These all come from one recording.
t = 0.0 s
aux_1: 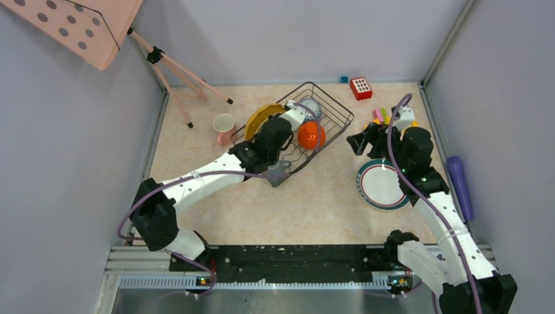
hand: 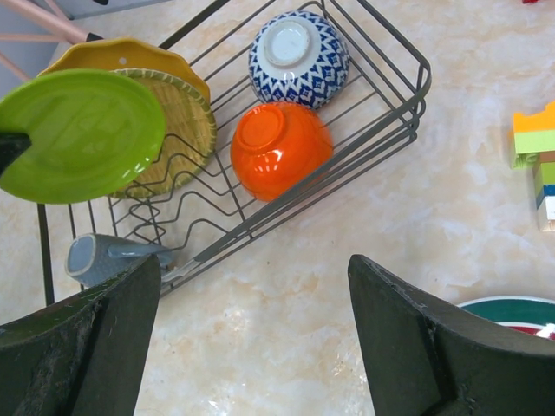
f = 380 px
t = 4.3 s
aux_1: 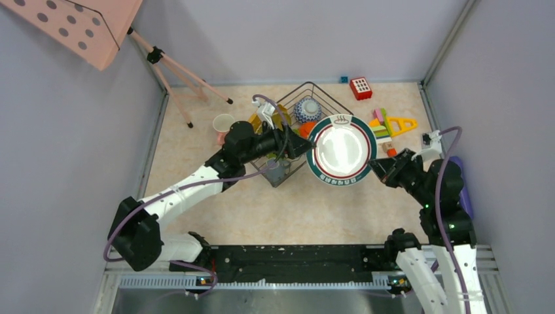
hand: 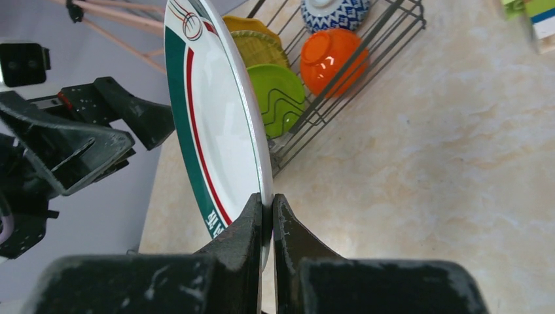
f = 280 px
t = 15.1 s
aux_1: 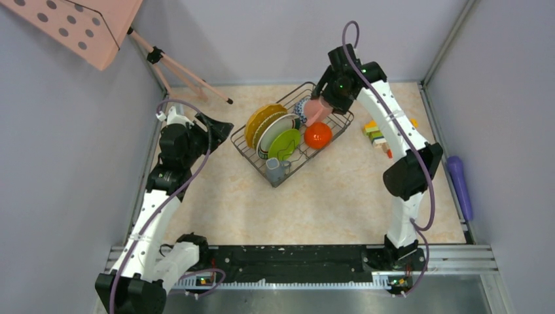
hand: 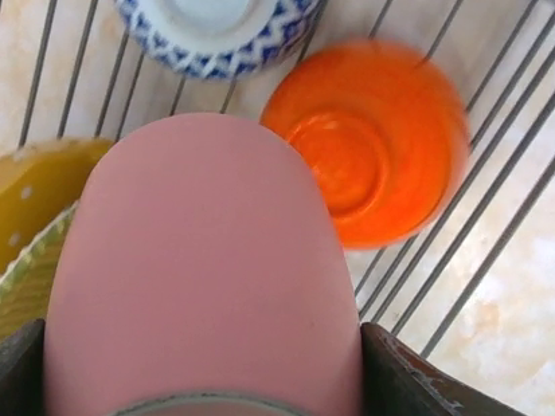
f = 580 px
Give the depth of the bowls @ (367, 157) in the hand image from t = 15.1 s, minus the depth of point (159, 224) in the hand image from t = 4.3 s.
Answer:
-19.2 inches
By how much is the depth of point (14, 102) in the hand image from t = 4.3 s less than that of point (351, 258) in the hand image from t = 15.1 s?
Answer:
5.4 inches
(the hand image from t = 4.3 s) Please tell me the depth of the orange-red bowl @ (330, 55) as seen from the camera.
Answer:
around 15.8 inches
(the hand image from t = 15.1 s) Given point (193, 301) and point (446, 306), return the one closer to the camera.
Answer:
point (193, 301)
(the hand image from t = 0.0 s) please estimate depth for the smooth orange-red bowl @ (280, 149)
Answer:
around 14.0 inches
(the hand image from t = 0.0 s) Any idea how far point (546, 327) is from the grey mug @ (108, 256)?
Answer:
around 14.7 inches
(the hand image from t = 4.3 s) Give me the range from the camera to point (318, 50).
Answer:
around 16.2 inches
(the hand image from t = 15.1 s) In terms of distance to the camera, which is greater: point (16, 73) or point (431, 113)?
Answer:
point (16, 73)
